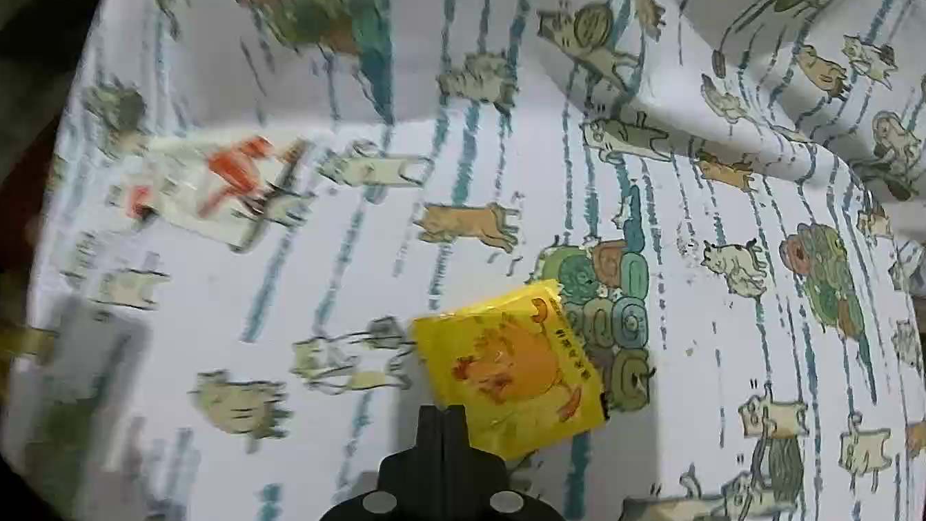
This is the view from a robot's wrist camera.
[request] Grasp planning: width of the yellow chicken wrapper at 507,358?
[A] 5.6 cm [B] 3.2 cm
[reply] A
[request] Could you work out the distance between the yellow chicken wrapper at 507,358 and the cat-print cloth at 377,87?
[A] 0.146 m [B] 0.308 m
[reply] A
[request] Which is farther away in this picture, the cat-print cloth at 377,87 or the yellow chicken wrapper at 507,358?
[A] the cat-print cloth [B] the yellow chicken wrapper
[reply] A
